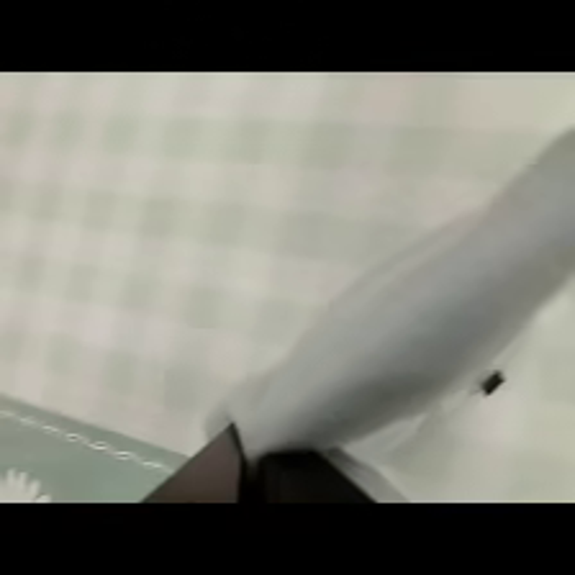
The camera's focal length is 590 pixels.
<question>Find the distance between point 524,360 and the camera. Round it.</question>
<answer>Point 524,360 sits about 44 centimeters away.</answer>
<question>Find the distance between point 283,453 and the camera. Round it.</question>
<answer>Point 283,453 sits about 16 centimeters away.</answer>
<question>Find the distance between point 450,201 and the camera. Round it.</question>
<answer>Point 450,201 sits about 45 centimeters away.</answer>
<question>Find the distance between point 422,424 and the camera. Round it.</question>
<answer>Point 422,424 sits about 47 centimeters away.</answer>
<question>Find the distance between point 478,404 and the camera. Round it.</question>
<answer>Point 478,404 sits about 45 centimeters away.</answer>
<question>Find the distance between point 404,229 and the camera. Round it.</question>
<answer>Point 404,229 sits about 47 centimeters away.</answer>
